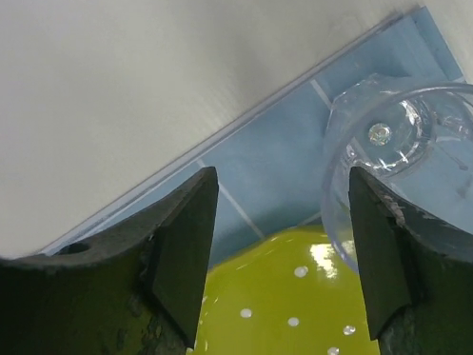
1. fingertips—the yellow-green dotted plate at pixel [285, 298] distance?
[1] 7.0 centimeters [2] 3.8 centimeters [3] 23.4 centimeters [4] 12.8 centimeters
4
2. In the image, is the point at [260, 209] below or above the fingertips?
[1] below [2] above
1
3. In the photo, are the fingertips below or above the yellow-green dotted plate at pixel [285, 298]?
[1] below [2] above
2
